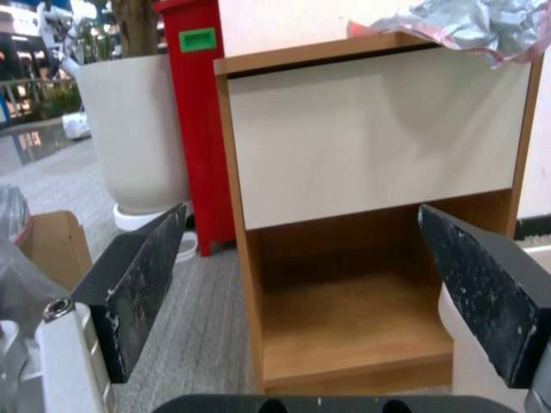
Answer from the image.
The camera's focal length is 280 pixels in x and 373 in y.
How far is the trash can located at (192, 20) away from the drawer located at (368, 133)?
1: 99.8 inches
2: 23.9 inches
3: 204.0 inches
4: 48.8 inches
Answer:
2
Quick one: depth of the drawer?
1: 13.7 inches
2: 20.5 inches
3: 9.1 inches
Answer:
1
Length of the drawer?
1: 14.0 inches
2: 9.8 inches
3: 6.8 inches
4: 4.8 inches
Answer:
1
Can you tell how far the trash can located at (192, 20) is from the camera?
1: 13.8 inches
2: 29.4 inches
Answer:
2
